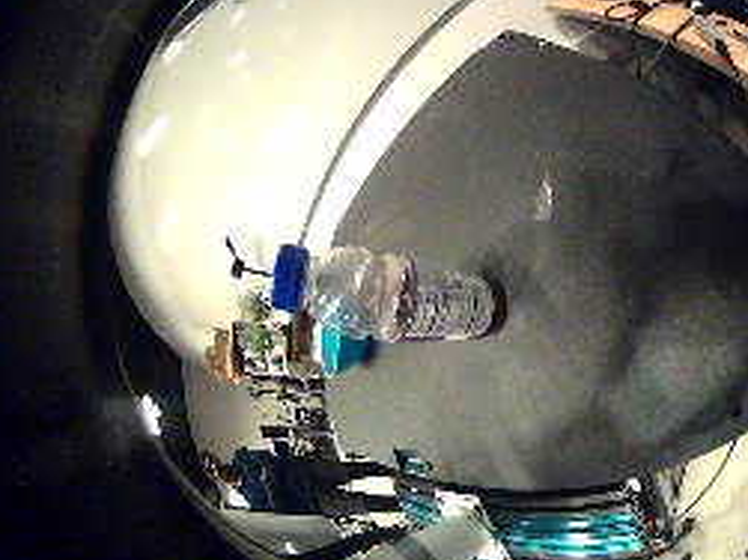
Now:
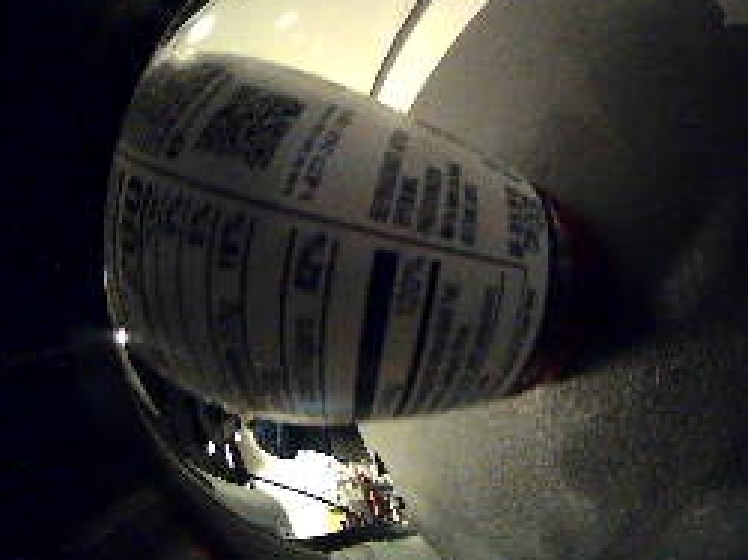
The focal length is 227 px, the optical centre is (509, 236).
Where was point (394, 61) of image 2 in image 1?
[352, 140]
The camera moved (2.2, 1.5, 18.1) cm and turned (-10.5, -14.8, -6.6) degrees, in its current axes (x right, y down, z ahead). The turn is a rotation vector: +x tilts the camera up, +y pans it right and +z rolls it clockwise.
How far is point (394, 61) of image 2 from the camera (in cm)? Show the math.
Same point in image 1: (352, 140)
Lens distortion: too large to triangulate
Depth by eye ≈ 56.3 cm
